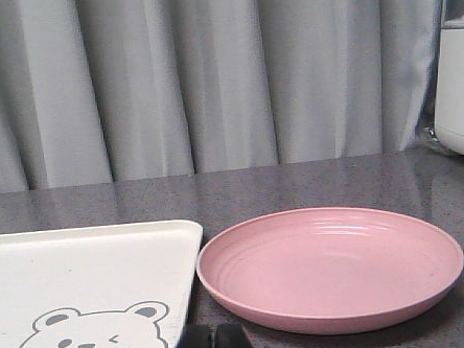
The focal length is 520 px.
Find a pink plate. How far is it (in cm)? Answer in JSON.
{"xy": [324, 271], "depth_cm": 42.1}
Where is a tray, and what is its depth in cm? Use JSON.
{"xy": [69, 309], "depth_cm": 41.6}
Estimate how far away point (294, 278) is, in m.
0.415
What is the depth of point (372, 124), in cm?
76.8
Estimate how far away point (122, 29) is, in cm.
73.2
